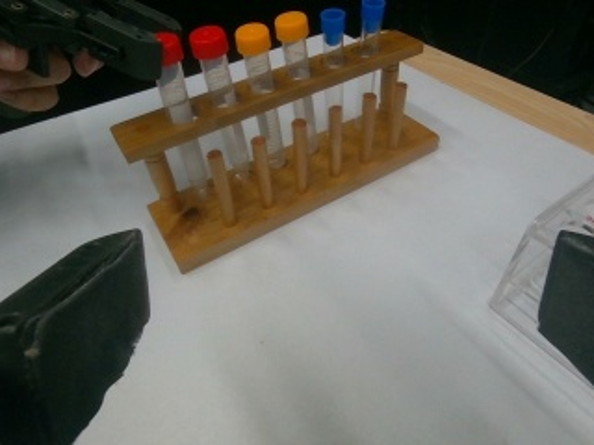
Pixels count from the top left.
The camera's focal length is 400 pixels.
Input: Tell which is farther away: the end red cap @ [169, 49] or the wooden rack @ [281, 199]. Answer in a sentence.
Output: That's the wooden rack.
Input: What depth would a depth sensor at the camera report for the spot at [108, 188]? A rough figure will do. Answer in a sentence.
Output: I'd say 349 millimeters.
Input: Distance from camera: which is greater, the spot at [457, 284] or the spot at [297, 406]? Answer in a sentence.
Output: I'd go with the spot at [457, 284].
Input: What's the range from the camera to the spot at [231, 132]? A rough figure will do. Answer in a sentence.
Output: I'd estimate 280 millimeters.
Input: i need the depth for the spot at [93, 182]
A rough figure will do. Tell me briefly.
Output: Approximately 356 millimeters.
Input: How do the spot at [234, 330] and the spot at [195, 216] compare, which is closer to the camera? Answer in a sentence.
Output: The spot at [234, 330] is nearer.
